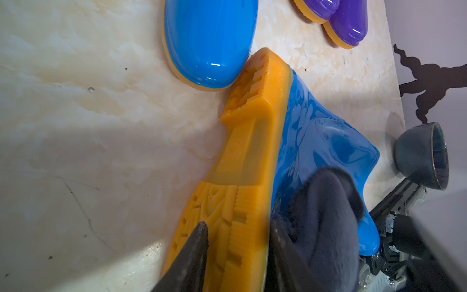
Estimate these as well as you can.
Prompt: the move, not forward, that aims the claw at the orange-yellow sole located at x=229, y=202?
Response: 0.3 centimetres to the left, 1.5 centimetres up

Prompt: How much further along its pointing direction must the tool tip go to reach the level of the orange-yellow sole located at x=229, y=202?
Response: 0.7 centimetres

